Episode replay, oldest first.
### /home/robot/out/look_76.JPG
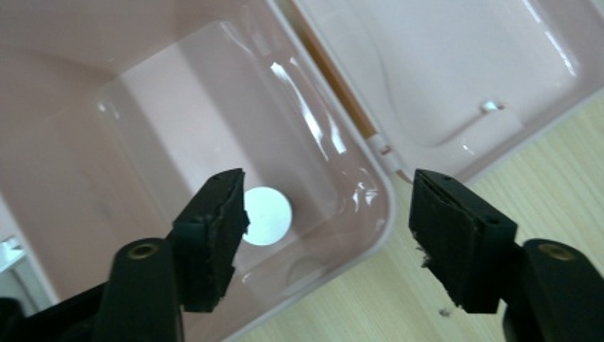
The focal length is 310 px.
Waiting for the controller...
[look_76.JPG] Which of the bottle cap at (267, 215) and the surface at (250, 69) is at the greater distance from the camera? I'd go with the surface at (250, 69).
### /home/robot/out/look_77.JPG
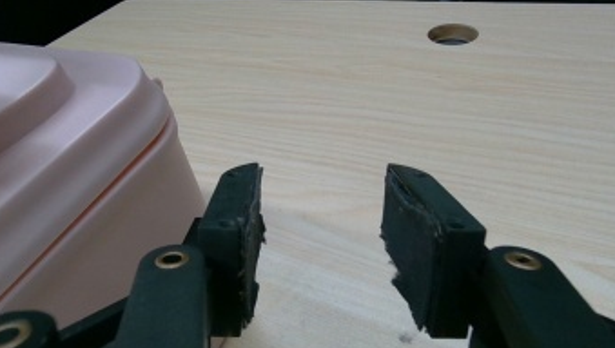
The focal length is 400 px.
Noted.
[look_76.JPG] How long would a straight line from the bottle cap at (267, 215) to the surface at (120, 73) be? roughly 18.5 centimeters
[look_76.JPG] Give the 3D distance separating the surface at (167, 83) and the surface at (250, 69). The distance is about 7.3 centimeters.
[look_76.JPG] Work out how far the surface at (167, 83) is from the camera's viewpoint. Estimated at 27.0 centimeters.
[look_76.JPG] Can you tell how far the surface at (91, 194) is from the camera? Depth: 21.1 centimeters.
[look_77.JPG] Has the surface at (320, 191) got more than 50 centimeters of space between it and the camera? nope
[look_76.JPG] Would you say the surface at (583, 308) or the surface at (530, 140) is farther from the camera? It's the surface at (530, 140).
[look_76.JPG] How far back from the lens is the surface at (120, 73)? Somewhere near 26.6 centimeters.
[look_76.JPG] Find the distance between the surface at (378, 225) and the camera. Somewhere near 14.4 centimeters.
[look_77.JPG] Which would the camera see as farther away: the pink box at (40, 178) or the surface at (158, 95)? The surface at (158, 95) is more distant.
